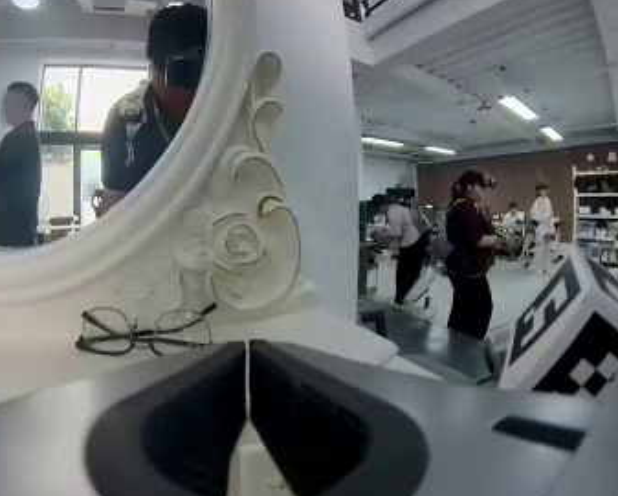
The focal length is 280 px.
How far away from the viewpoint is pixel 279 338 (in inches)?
11.53

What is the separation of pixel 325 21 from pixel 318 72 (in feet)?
0.35

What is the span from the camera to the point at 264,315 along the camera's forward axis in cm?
33.1

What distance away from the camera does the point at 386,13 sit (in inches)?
86.54

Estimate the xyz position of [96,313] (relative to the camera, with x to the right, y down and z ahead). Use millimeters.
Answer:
(-208, 73, 225)

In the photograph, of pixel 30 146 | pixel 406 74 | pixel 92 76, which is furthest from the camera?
pixel 406 74

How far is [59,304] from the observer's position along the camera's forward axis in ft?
0.67

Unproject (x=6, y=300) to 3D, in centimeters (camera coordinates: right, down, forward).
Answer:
(-28.0, 6.3, 16.7)

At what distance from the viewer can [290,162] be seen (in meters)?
0.37

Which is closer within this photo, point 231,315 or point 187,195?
point 187,195

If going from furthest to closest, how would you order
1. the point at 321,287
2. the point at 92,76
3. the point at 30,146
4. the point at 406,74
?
the point at 406,74, the point at 321,287, the point at 92,76, the point at 30,146

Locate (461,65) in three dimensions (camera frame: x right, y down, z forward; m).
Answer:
(1.914, -2.058, 2.789)

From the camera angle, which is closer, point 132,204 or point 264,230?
point 132,204

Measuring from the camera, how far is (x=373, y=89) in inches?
126.39

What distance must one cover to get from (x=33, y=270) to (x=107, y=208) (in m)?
0.10

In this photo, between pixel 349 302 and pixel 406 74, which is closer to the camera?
pixel 349 302

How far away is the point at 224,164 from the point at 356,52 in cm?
278.4

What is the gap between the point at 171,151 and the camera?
23.7cm

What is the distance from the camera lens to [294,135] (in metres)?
0.37

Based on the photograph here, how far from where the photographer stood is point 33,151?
0.608 feet

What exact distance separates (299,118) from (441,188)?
18.295 ft

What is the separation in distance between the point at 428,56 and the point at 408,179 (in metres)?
2.67

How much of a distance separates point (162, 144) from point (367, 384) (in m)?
0.28
